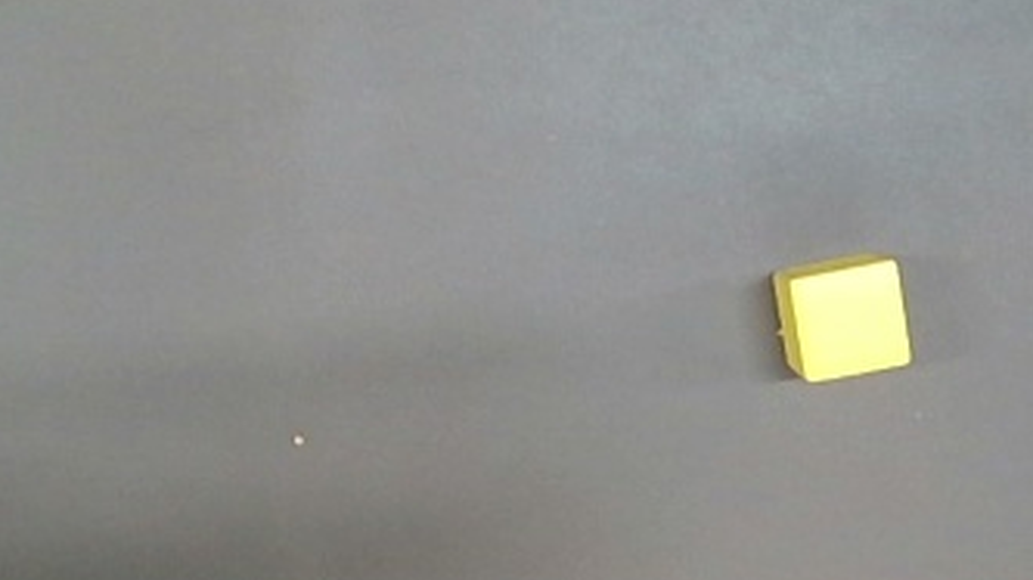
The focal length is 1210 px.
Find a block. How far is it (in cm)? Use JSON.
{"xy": [842, 308], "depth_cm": 53.9}
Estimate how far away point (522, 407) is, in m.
0.595
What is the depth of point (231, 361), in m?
0.592
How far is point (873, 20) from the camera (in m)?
0.565
